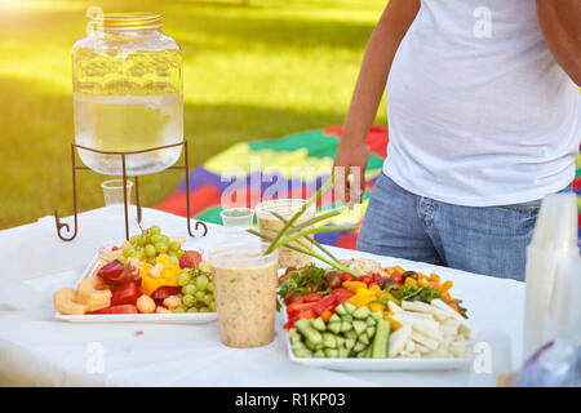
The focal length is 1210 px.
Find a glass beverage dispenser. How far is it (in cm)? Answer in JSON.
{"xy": [128, 94], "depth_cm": 224.1}
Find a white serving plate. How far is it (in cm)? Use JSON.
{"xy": [381, 363], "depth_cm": 165.2}
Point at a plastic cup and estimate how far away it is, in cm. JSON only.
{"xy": [244, 293], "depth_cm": 171.1}
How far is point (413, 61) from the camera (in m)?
2.25
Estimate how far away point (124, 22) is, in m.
2.15
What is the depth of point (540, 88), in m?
2.15
